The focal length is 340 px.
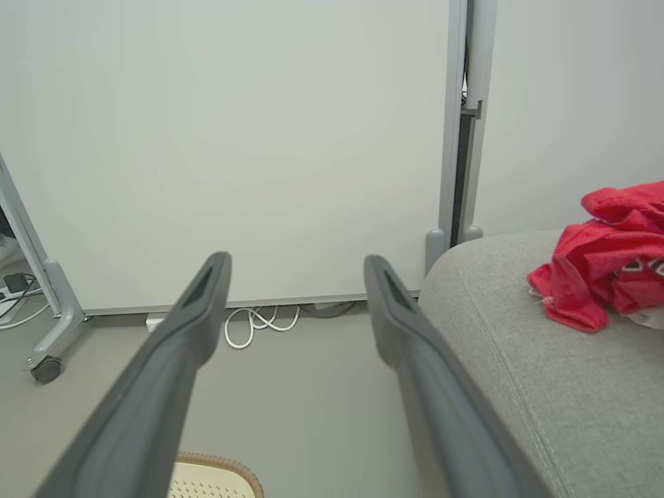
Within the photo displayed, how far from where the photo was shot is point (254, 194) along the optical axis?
72.7 cm

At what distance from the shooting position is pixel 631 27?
1.926 feet

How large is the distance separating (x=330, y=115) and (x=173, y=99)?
0.309 m

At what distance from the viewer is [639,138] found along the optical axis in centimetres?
67.7

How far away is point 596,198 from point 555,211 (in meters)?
0.524

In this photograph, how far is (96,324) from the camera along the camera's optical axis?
93.0 centimetres

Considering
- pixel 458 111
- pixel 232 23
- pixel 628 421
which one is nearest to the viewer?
pixel 628 421

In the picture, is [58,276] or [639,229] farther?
[58,276]

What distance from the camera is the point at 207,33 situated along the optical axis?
0.584m

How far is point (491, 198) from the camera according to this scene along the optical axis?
74.4 cm

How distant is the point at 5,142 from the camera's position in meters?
0.656

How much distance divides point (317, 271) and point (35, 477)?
26.56 inches

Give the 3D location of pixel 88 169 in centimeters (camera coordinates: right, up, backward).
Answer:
(-53.8, 17.7, -69.1)

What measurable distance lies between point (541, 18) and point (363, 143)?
360mm

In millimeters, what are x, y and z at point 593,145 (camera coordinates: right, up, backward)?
(507, 201, -686)

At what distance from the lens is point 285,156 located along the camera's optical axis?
69.2 centimetres

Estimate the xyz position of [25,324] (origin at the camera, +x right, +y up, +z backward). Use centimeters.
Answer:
(-95.9, -23.8, -94.9)

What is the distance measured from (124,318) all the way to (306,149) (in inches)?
29.50

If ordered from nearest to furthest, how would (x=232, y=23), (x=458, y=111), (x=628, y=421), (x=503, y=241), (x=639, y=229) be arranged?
(x=628, y=421) < (x=639, y=229) < (x=503, y=241) < (x=232, y=23) < (x=458, y=111)

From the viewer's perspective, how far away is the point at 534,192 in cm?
73.6

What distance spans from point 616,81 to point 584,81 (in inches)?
2.29

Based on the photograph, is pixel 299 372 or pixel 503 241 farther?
pixel 299 372

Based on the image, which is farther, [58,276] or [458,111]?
[58,276]
